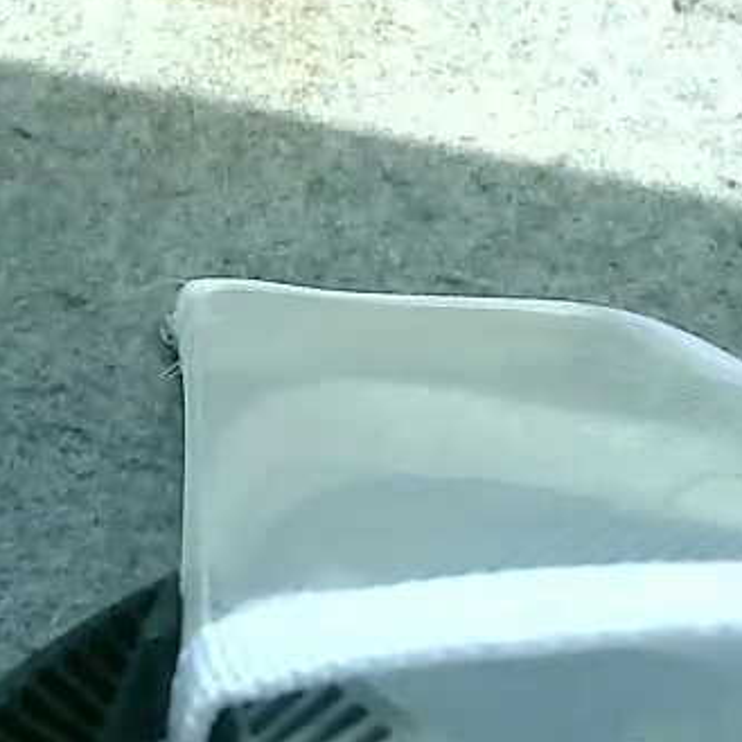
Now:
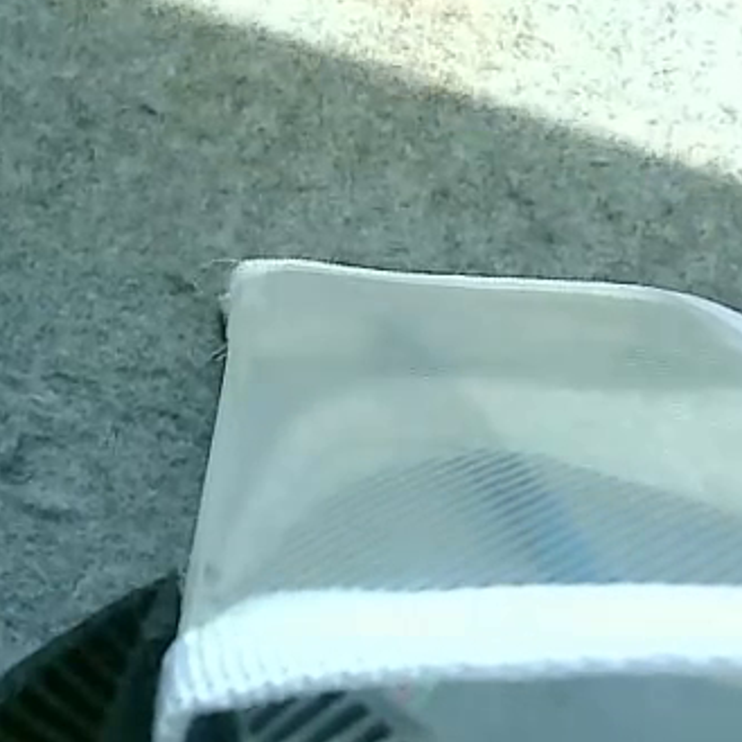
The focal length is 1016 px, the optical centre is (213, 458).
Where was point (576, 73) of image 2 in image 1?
[437, 52]
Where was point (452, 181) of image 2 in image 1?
[326, 170]
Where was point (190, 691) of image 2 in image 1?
moved
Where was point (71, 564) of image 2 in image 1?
out of view
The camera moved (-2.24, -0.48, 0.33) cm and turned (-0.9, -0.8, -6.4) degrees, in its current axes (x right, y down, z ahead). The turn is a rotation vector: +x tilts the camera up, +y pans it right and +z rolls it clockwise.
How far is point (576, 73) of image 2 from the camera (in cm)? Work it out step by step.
In image 1: (437, 52)
Lens distortion: small
Corrected for the turn = (437, 52) rotated by (0.9, 0.8, 6.4) degrees = (499, 61)
Shift in x = 499 - 576 = -77 px
Pixels from centre = 499 - 213 = 286 px
Depth = (focal length * move right - pixels from centre * move ahead) / shift = (1016 * (-2.24) - 286 * 0.33) / (-77) = (-2275.84 - 94.38) / (-77) = -2370.22 / (-77) = 30.8 cm
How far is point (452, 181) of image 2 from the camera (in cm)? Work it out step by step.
In image 1: (326, 170)
Lens distortion: small
Corrected for the turn = (326, 170) rotated by (0.9, 0.8, 6.4) degrees = (373, 167)
Shift in x = 373 - 452 = -79 px
Pixels from centre = 373 - 213 = 160 px
Depth = (focal length * move right - pixels from centre * move ahead) / shift = (1016 * (-2.24) - 160 * 0.33) / (-79) = (-2275.84 - 52.8) / (-79) = -2328.64 / (-79) = 29.5 cm
